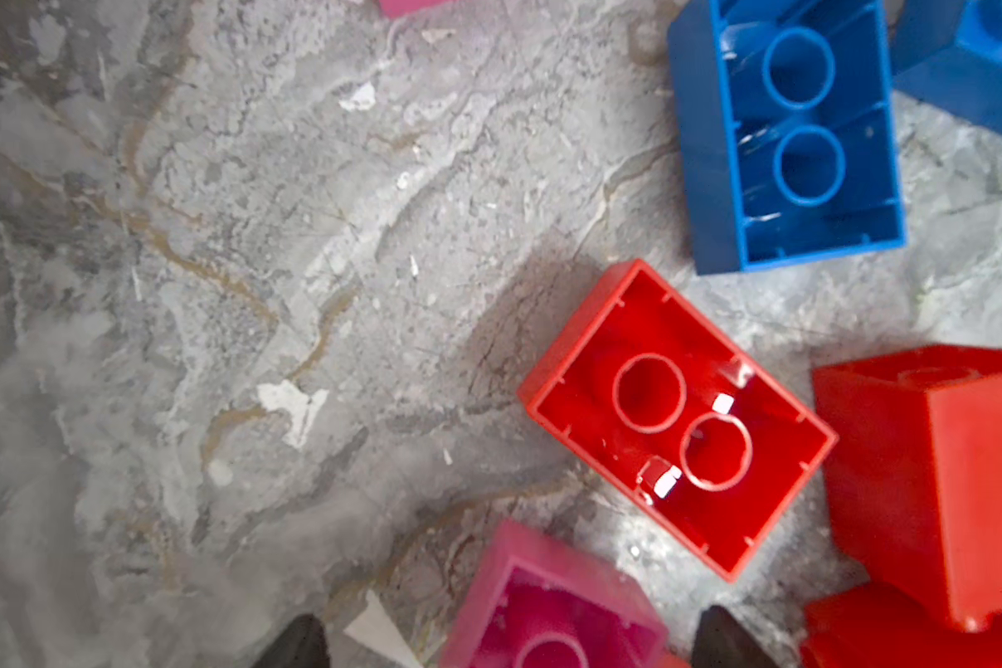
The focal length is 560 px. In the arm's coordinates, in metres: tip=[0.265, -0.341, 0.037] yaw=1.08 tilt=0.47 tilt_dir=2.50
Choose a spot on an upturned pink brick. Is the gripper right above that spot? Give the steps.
Upturned pink brick: pixel (548, 663)
Spot straight below the gripper: (501, 629)
Offset right in the picture ≈ 0.009 m
Offset up in the picture ≈ -0.008 m
Picture right, in the arm's axes = (cos(yaw), sin(yaw)) = (cos(1.08), sin(1.08)) = (0.471, 0.882)
Picture up, in the arm's axes = (-sin(yaw), cos(yaw)) = (-0.882, 0.471)
Move = offset right × picture right + offset up × picture up = 0.009 × (0.471, 0.882) + (-0.008) × (-0.882, 0.471) = (0.011, 0.004) m
Target = tip + move = (0.265, -0.341) + (0.011, 0.004) = (0.276, -0.337) m
Distance to move = √(0.011² + 0.004²) = 0.012 m
Lined up (within 0.02 m)? 0.012 < 0.02, so yes
